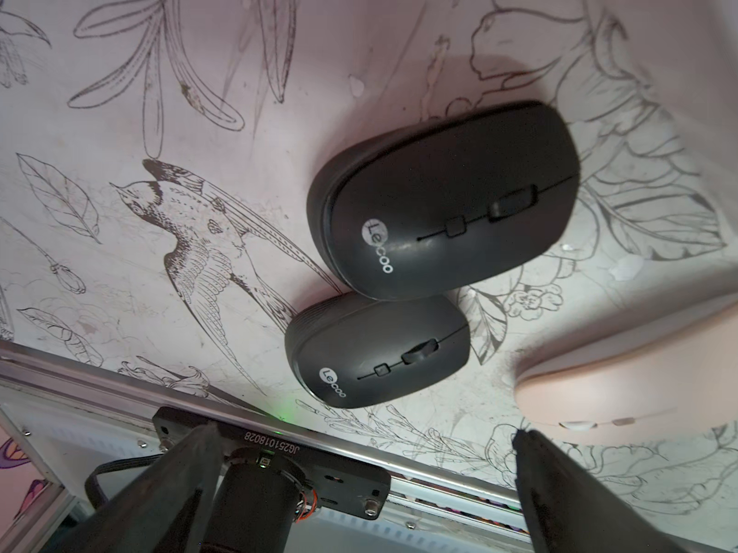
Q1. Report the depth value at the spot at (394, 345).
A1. approx. 144 millimetres

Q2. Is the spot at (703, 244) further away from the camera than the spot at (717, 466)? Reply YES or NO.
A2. NO

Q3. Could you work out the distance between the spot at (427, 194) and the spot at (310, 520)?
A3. approx. 318 millimetres

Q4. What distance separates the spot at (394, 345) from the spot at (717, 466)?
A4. approx. 206 millimetres

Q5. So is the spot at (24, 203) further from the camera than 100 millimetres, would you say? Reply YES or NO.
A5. YES

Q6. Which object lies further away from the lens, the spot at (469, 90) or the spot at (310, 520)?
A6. the spot at (310, 520)

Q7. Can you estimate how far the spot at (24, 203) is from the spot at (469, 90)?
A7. approx. 235 millimetres

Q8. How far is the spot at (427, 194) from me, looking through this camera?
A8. approx. 100 millimetres

